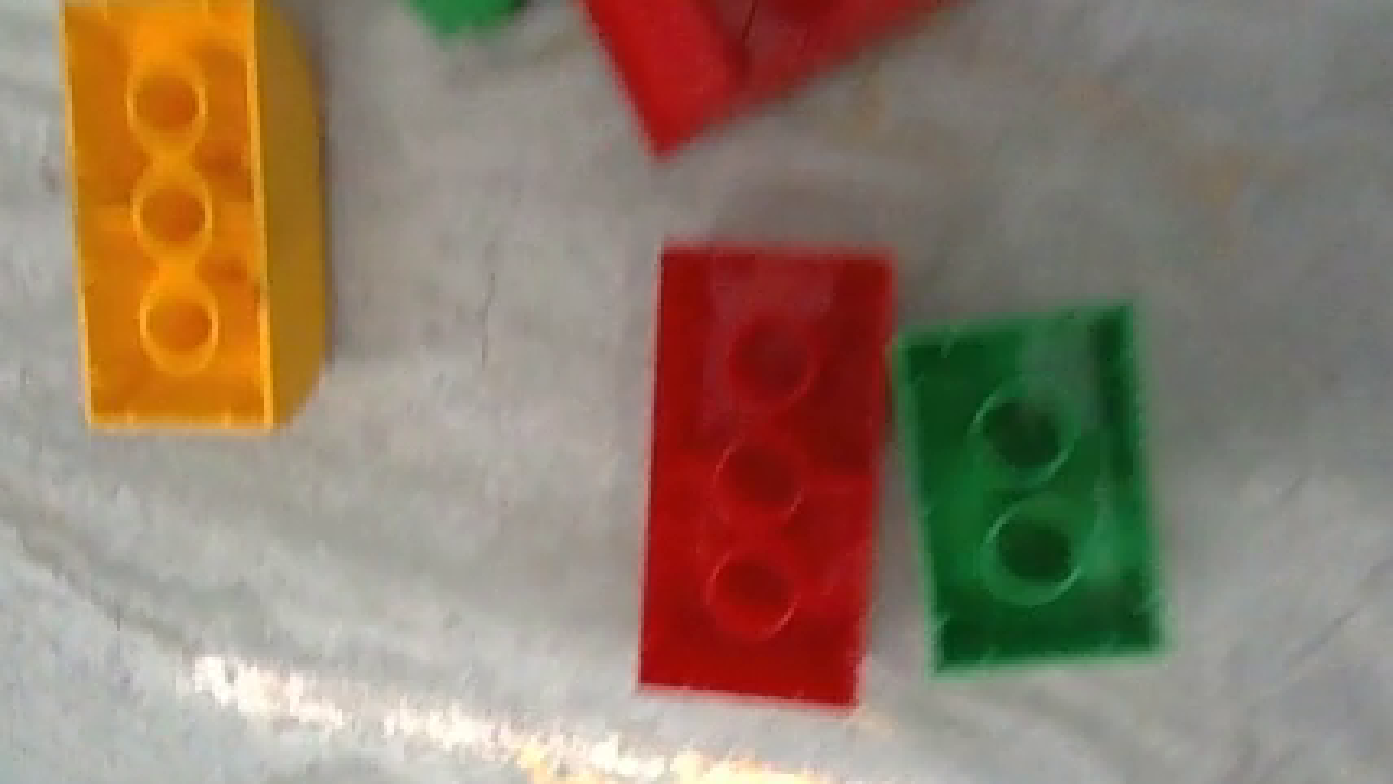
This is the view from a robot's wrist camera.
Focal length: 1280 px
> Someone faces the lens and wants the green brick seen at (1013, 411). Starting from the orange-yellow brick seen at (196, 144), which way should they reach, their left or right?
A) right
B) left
B
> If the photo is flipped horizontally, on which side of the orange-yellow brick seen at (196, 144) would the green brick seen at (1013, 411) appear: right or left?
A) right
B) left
B
